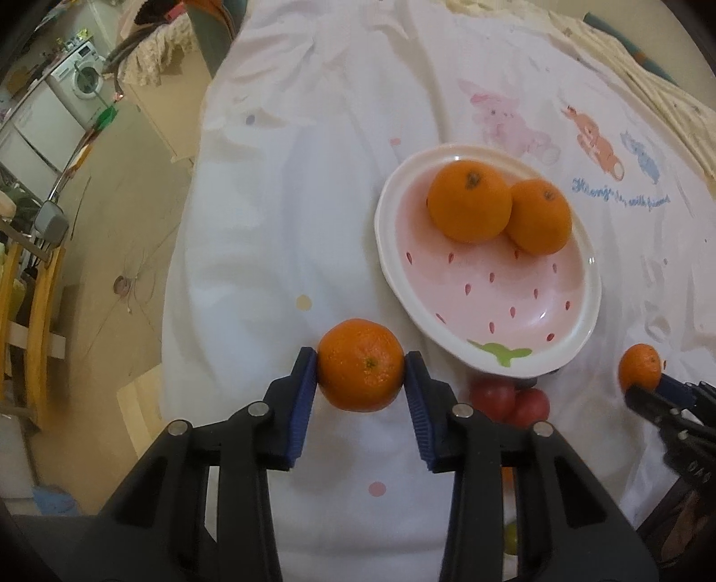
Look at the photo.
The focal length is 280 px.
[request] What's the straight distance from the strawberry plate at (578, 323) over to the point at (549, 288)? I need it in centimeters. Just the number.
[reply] 4.2
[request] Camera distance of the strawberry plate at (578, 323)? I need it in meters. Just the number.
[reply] 0.163
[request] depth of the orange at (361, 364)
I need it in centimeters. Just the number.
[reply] 10.6
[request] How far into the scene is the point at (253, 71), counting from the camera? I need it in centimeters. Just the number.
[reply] 24.7
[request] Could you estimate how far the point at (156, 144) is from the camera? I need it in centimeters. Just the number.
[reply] 91.8
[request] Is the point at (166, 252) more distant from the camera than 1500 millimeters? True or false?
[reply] False
